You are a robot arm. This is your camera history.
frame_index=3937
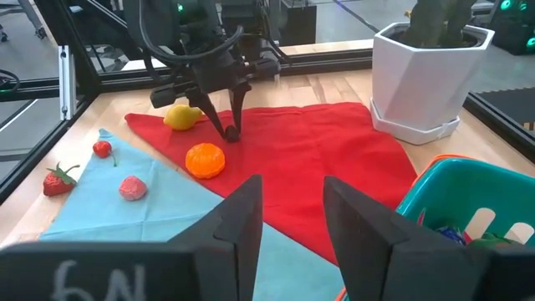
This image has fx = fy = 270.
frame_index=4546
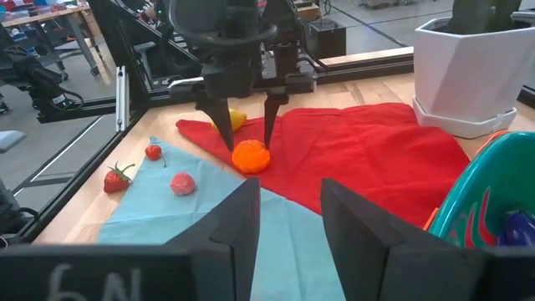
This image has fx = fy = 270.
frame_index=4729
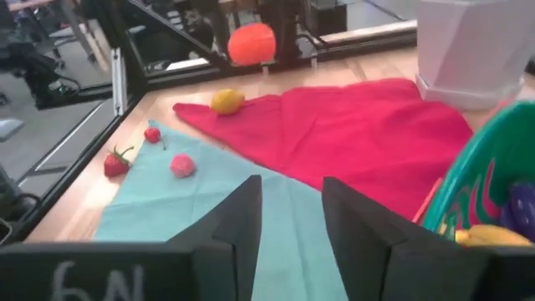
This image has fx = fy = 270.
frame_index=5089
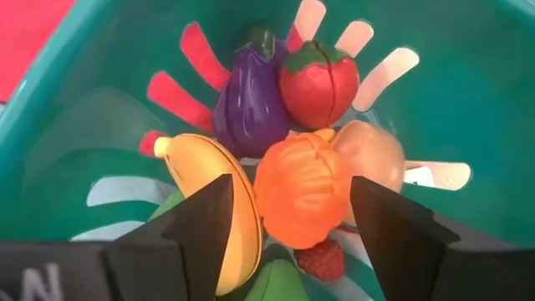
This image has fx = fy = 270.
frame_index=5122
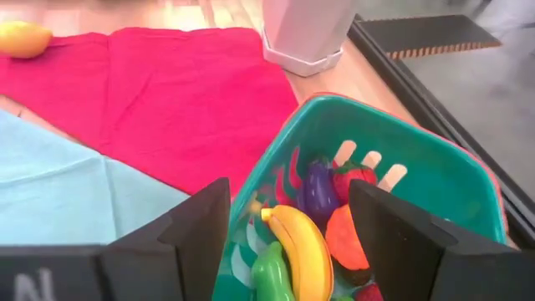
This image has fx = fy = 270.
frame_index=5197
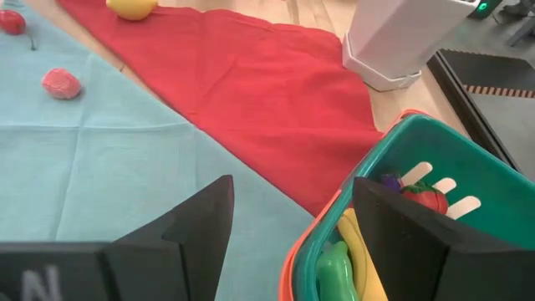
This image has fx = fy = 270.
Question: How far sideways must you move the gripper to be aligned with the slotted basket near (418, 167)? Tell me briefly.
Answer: Around 15.0 cm to the right.

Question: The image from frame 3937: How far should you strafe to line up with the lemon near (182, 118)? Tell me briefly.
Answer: Just about 14.9 cm to the left.

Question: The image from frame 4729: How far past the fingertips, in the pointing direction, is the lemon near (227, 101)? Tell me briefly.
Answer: I'd say 36.4 cm.

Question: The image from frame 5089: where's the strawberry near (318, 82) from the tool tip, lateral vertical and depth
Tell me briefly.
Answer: Estimate: 1.6 cm to the right, 3.8 cm up and 4.7 cm forward.

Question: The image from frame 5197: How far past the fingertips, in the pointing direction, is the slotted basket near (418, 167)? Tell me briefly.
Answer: It's 16.4 cm.

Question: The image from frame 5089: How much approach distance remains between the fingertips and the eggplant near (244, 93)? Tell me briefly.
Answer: Approximately 4.9 cm.

